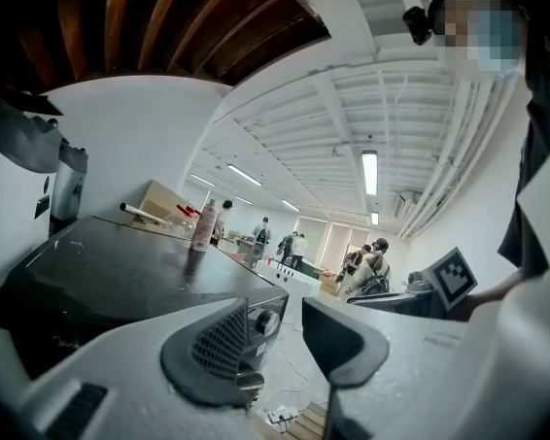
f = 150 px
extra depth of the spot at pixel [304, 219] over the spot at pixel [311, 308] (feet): 17.1
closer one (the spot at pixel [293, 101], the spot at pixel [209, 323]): spot at pixel [209, 323]
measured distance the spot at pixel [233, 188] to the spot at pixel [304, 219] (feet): 9.3
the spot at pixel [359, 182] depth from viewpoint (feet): 8.4
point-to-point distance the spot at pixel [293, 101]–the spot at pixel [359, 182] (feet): 6.1
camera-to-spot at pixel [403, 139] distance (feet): 4.6
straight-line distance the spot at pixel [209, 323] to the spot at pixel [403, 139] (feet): 8.0
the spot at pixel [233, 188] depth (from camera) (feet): 17.3
